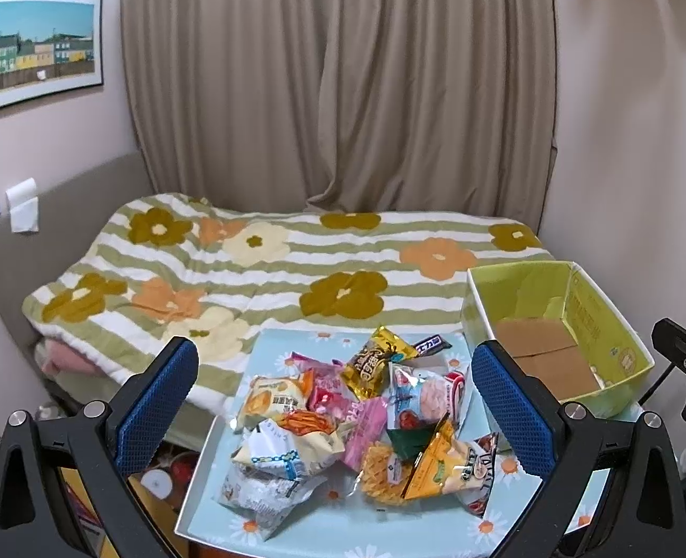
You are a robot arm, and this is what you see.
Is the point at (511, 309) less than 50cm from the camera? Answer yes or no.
no
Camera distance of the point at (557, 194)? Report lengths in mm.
1302mm
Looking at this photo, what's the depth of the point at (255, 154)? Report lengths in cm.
153.7cm
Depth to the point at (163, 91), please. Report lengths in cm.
129.5cm
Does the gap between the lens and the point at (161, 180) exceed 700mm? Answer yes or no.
yes
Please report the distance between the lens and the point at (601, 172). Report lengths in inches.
37.0in
